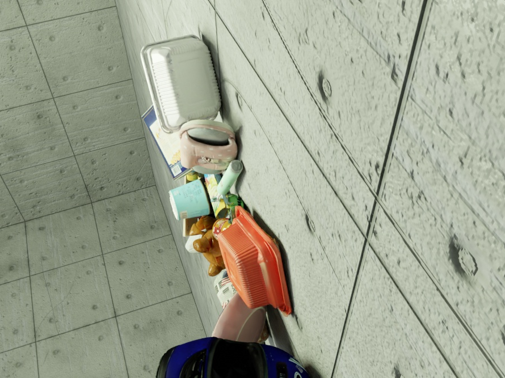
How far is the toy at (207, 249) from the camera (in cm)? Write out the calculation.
Edges: (202, 216), (213, 276)
Physical size ≈ 15.9 cm
Size in the image = √((213 − 202)² + (276 − 216)²) = 61 px
Focal length ≈ 520 px
Distance = focal length × physical size / size in the image = 520 × 15.9 / 61 = 135.5 cm
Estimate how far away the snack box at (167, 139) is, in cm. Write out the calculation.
Edges: (150, 107), (185, 175)
Physical size ≈ 17.9 cm
Size in the image = √((185 − 150)² + (175 − 107)²) = 76 px
Distance = focal length × physical size / size in the image = 520 × 17.9 / 76 = 122.5 cm
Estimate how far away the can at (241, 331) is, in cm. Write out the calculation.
Edges: (259, 307), (259, 343)
Physical size ≈ 8.0 cm
Size in the image = 343 − 307 = 36 px
Distance = focal length × physical size / size in the image = 520 × 8.0 / 36 = 115.6 cm
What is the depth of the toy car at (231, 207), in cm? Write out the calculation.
Edges: (230, 193), (231, 224)
Physical size ≈ 6.2 cm
Size in the image = √((231 − 230)² + (224 − 193)²) = 31 px
Distance = focal length × physical size / size in the image = 520 × 6.2 / 31 = 104.0 cm
